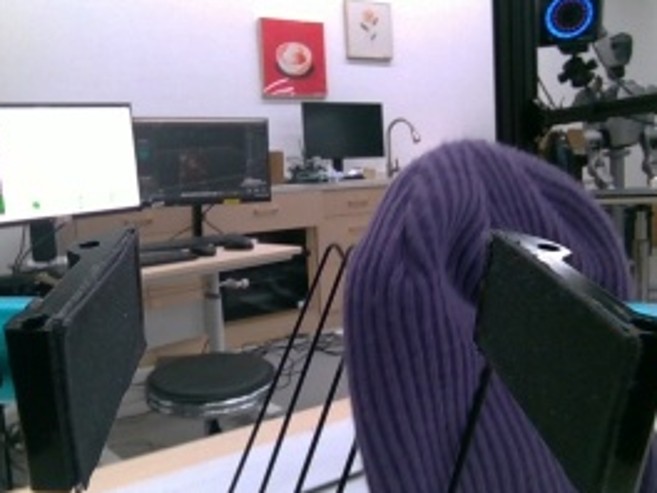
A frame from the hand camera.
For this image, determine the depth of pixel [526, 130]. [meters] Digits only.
1.49
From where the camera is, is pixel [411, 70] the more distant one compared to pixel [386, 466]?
yes
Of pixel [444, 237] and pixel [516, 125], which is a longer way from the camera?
pixel [516, 125]
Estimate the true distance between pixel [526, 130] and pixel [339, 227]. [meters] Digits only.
1.76
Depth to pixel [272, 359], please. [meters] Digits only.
2.73
